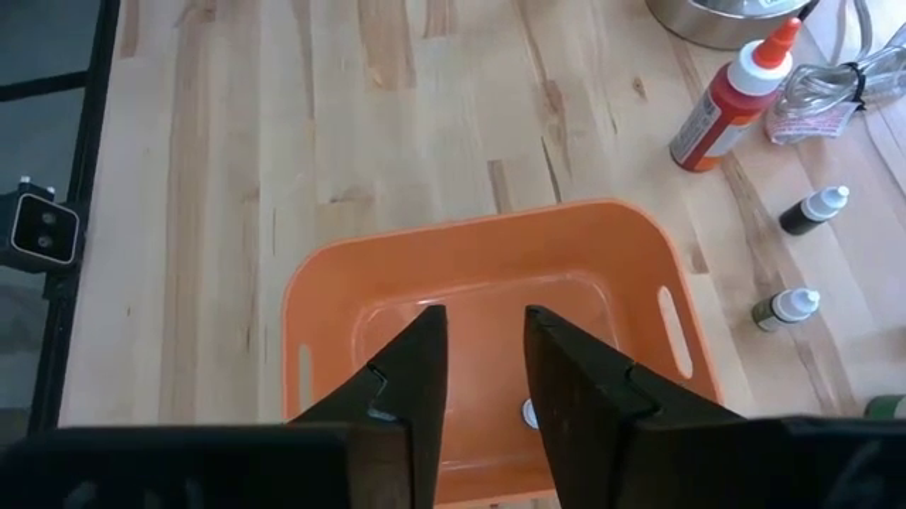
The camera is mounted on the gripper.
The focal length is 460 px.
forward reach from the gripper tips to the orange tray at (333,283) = 0.151 metres
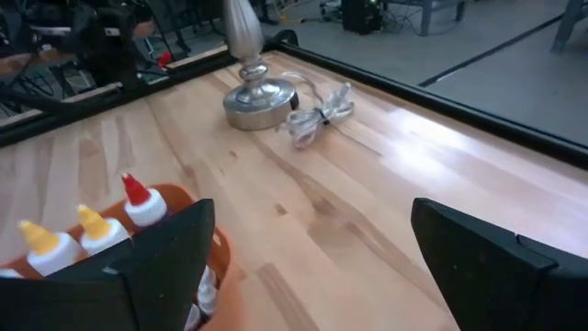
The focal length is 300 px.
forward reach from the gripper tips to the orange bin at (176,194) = 0.149 metres
